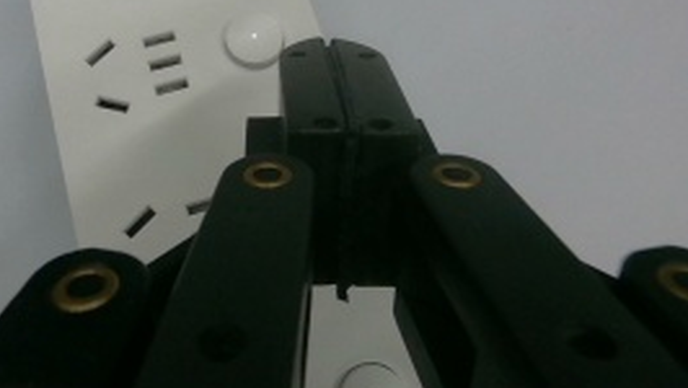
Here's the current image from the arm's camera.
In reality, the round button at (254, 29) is 1.4 cm wide.
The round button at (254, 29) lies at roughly 13.7 cm from the camera.
